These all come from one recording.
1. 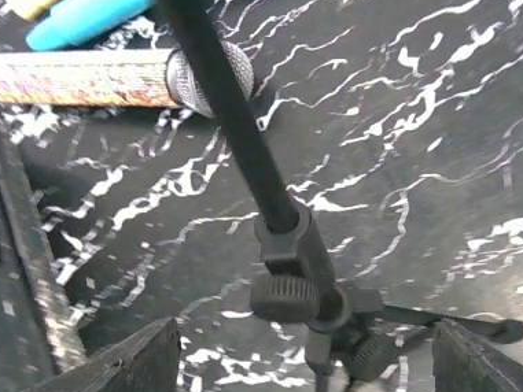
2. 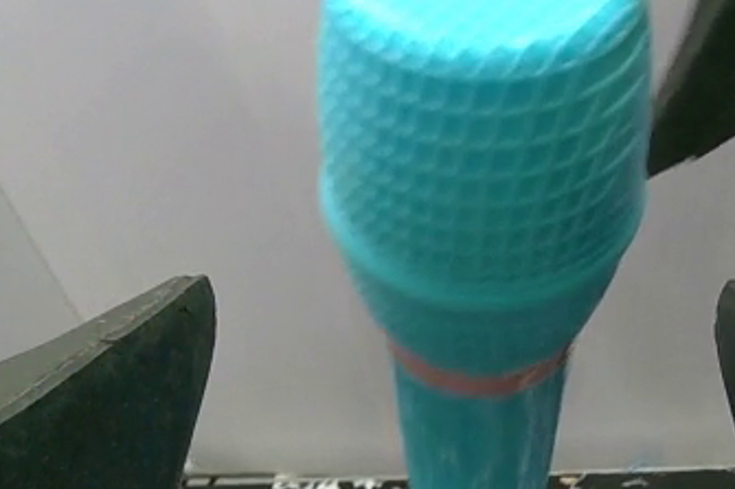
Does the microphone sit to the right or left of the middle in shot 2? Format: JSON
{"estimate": "right"}

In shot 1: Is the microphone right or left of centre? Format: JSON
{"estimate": "left"}

